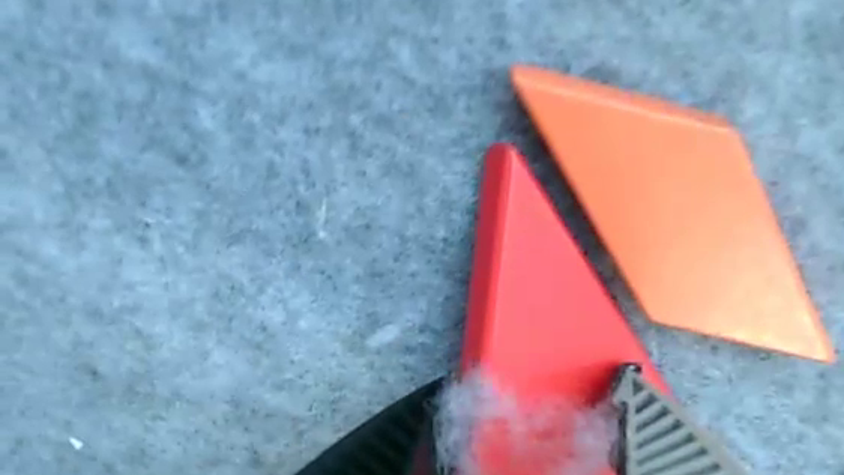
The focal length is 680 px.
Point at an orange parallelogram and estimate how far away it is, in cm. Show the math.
Position in the image: (669, 215)
Endpoints: (608, 250), (753, 167)
Apparent size = √((753 - 608)² + (250 - 167)²) = 167 px
True size ≈ 2.5 cm
Distance from the camera = focal length × true size / apparent size = 680 × 2.5 / 167 = 10.2 cm
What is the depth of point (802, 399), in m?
0.124
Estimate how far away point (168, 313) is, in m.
0.119
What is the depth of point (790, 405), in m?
0.124
